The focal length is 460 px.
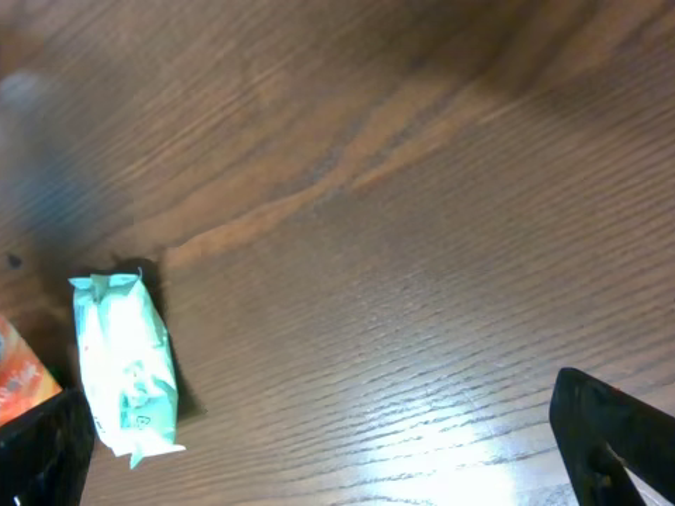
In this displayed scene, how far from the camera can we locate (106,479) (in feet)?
1.094

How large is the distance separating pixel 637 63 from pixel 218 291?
252 mm

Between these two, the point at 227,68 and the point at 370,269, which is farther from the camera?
the point at 227,68

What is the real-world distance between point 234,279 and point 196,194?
61 millimetres

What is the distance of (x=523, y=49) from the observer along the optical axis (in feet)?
0.745

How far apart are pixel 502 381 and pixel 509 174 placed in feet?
0.345

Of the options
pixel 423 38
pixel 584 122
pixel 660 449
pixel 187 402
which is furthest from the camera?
pixel 187 402

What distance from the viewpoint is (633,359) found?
22.0cm

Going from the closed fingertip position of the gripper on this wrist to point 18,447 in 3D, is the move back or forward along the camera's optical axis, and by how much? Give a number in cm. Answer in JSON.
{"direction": "back", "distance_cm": 2.7}

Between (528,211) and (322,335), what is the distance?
0.130 metres

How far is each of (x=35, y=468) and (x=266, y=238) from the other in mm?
212

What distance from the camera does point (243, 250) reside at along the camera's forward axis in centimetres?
28.3

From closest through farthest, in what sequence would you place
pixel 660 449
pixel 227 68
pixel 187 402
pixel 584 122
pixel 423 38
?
pixel 660 449 → pixel 584 122 → pixel 423 38 → pixel 227 68 → pixel 187 402

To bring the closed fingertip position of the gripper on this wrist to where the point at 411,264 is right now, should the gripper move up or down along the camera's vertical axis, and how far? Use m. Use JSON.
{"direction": "up", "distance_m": 0.028}

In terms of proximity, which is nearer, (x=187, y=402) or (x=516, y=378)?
(x=516, y=378)

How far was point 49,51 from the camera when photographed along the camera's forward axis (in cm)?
32.6

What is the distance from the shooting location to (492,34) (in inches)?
9.09

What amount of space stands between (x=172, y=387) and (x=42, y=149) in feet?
0.685

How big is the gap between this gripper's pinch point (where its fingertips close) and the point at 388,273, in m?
0.165

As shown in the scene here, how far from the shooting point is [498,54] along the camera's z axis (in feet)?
0.757

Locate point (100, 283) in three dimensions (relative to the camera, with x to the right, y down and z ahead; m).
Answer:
(-0.161, 0.021, 0.300)

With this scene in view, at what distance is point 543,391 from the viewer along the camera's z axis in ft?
0.764

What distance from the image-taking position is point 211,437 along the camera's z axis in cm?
30.0

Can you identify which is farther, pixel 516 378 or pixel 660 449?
pixel 516 378

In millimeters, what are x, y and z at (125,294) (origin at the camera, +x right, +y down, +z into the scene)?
(-136, 27, 284)

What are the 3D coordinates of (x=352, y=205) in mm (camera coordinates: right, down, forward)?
(8, -27, 259)

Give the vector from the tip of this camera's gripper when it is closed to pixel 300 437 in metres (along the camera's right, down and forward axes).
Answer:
(-0.017, 0.079, 0.184)
